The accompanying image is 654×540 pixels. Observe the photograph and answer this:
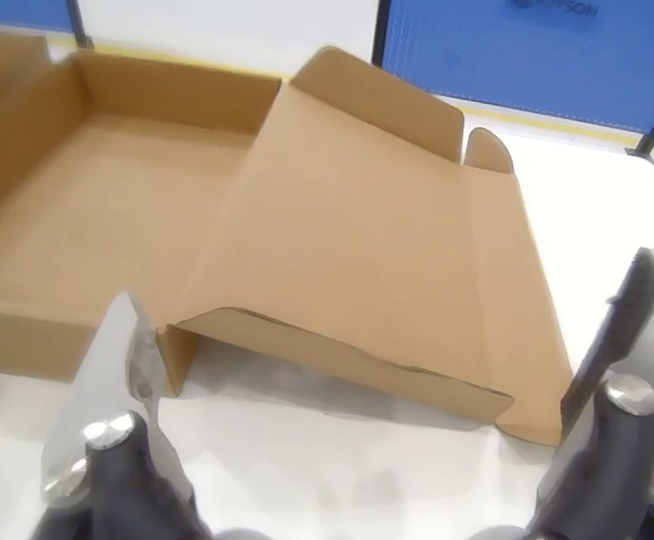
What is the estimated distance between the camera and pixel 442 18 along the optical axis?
2071 millimetres

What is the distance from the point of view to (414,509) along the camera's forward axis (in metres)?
0.25

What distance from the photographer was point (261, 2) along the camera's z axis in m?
2.17

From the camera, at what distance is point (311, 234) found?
33.1 cm

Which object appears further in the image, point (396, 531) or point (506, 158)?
point (506, 158)

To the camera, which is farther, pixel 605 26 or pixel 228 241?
pixel 605 26

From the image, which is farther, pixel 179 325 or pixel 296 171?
pixel 296 171

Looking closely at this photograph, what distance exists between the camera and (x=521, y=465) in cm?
27.2

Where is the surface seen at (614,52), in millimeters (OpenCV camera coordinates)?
(1382, -1063, 2045)

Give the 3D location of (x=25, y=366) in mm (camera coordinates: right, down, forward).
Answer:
(-181, 57, 288)

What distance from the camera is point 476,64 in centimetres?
219.6

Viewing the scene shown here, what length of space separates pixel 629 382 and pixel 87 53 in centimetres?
54.5

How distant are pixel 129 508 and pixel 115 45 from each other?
2.87 metres

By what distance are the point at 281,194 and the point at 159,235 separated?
0.11 metres

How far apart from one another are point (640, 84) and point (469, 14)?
973 mm

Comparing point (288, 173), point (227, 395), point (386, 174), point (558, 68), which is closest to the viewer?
point (227, 395)

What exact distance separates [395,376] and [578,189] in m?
0.39

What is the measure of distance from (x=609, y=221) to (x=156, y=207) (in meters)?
0.45

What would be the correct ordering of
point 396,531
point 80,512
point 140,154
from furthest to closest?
1. point 140,154
2. point 396,531
3. point 80,512

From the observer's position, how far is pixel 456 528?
0.25m

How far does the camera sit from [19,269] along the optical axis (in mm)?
356

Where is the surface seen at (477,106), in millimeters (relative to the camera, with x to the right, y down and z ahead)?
(780, -870, 2354)

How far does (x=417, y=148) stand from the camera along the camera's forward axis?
0.48 metres
